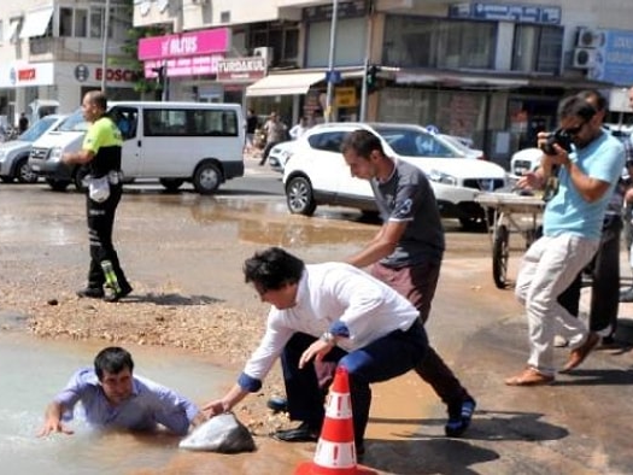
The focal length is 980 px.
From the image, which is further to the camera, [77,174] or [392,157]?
[77,174]

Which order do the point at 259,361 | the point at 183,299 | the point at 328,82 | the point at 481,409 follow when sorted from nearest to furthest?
the point at 259,361, the point at 481,409, the point at 183,299, the point at 328,82

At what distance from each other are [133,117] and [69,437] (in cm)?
1587

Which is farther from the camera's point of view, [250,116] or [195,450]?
[250,116]

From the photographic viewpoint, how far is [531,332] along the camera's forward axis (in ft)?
19.9

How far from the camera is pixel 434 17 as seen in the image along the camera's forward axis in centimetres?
3438

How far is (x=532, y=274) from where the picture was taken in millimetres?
6212

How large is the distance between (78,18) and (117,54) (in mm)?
3372

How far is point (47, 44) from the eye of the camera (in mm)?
53305

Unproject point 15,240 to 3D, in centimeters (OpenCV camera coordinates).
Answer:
(-386, 4, 1256)

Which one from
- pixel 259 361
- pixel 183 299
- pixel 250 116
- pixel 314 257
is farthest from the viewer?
pixel 250 116

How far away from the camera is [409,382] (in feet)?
20.5

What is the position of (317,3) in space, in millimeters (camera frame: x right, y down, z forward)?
(43, -8389, 35189)

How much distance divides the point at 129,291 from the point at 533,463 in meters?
4.69

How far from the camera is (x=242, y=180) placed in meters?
27.8

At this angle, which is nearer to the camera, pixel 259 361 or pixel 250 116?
pixel 259 361

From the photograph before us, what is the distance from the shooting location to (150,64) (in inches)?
1878

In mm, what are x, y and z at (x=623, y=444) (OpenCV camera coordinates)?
(1621, 1090, 5203)

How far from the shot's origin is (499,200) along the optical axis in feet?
30.6

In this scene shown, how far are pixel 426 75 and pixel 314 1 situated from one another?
517cm

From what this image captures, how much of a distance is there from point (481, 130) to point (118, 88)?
24116mm

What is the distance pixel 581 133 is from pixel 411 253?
4.52ft

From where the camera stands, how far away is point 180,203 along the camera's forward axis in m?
19.2
